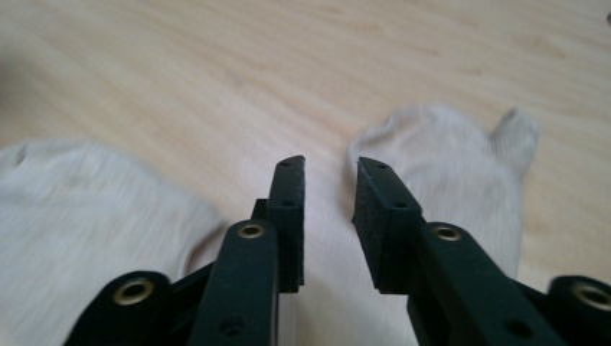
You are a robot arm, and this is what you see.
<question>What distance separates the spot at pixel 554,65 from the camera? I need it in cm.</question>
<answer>~23.0 cm</answer>
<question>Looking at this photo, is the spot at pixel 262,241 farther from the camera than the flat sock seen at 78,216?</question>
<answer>no</answer>
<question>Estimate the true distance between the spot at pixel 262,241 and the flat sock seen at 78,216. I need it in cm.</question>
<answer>~12.2 cm</answer>
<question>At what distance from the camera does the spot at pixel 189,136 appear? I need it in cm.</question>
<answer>~17.3 cm</answer>
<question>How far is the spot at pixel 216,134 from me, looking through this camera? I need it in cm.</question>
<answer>~17.5 cm</answer>
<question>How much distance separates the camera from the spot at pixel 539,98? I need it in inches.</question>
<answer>~8.2 in</answer>
